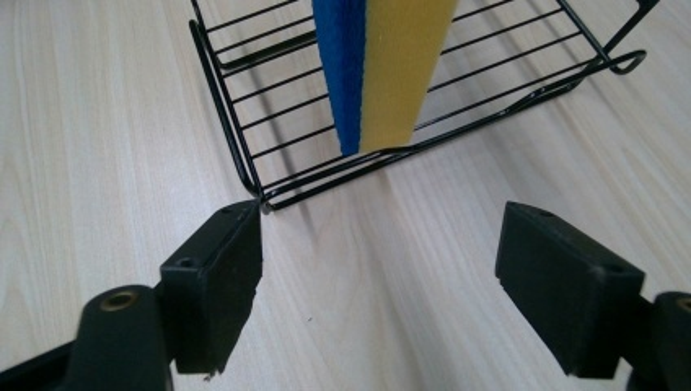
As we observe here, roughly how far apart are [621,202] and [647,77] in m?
0.09

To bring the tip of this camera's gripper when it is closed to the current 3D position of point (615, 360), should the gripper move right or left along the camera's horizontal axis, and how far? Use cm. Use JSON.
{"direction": "right", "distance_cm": 4.4}

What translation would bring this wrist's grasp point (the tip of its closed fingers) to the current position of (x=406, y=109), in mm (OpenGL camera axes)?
(16, 40, -27)

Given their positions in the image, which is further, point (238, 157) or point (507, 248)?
point (238, 157)

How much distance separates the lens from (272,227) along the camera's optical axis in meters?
0.20

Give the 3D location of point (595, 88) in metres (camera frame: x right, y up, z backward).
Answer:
(0.155, 0.066, -0.217)

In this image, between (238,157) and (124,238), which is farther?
(124,238)

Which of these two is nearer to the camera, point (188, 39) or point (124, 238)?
point (124, 238)

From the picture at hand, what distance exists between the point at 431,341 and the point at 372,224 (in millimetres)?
67

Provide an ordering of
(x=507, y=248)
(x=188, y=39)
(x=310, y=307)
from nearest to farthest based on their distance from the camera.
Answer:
(x=507, y=248)
(x=310, y=307)
(x=188, y=39)

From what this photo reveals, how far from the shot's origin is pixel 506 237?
96mm

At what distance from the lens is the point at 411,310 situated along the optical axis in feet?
0.60

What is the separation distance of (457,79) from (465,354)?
0.16 metres

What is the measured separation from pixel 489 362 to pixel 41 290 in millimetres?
245

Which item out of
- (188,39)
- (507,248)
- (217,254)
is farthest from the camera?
(188,39)

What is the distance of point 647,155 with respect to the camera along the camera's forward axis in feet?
0.66

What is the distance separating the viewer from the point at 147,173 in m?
0.22

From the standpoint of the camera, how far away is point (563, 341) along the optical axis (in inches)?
2.88

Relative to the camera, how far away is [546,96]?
21.4 cm

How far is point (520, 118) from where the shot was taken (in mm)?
214

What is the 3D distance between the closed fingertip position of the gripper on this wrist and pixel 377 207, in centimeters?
8.9

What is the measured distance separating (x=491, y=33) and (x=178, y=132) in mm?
216

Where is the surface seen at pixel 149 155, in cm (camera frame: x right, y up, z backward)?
(-12.3, 2.5, -22.2)

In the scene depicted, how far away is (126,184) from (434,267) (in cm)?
18.9

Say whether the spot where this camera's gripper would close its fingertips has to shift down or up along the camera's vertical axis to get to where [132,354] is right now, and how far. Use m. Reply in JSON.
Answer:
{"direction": "down", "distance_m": 0.017}

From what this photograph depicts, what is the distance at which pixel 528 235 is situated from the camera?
8.6 centimetres

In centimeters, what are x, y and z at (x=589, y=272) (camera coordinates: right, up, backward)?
(4.6, -1.5, -6.7)
